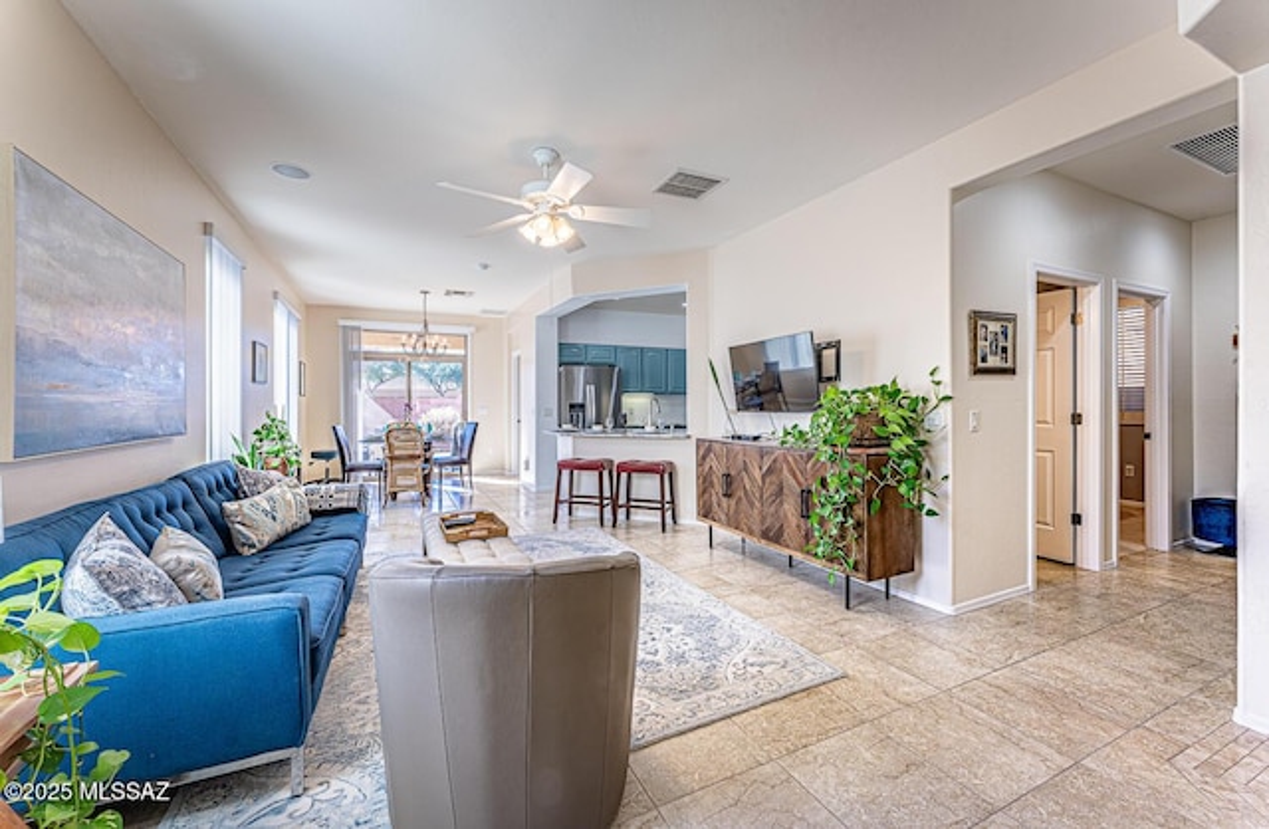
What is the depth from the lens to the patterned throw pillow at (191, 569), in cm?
195.5
